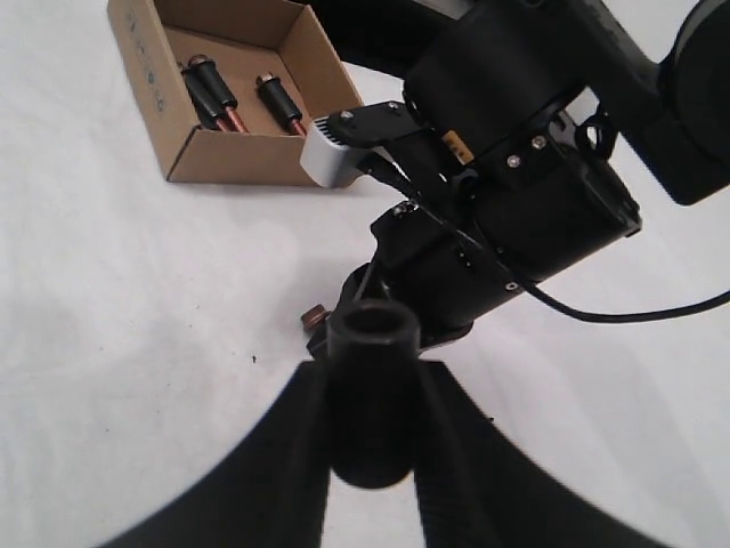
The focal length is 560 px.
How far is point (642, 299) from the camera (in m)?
0.63
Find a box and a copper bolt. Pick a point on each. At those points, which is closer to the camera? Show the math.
Box: pixel (252, 37), depth ≈ 46.2 cm
Copper bolt: pixel (313, 319), depth ≈ 32.8 cm
Compare the depths: 32.8 < 46.2
Closer: copper bolt
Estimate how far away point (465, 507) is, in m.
0.07
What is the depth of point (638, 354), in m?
0.55
